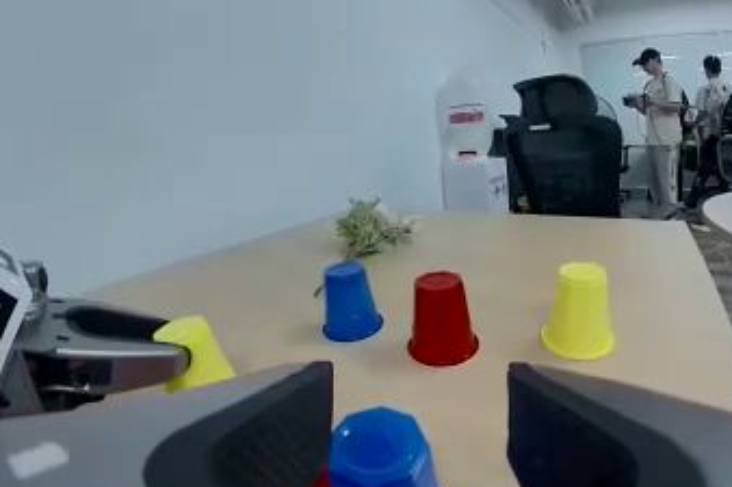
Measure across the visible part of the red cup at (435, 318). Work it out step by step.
Actual size ≈ 5.1 cm
Edge pixels: (414, 318), (468, 318)
Apparent size = 468 - 414 = 54 px
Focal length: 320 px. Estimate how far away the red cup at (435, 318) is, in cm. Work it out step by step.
Distance = focal length × actual size / apparent size = 320 × 5.1 / 54 = 30.2 cm
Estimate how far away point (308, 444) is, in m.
0.078
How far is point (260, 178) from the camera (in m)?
0.992
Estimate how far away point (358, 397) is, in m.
0.259
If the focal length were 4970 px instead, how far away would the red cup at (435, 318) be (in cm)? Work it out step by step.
Distance = focal length × actual size / apparent size = 4970 × 5.1 / 54 = 469.4 cm
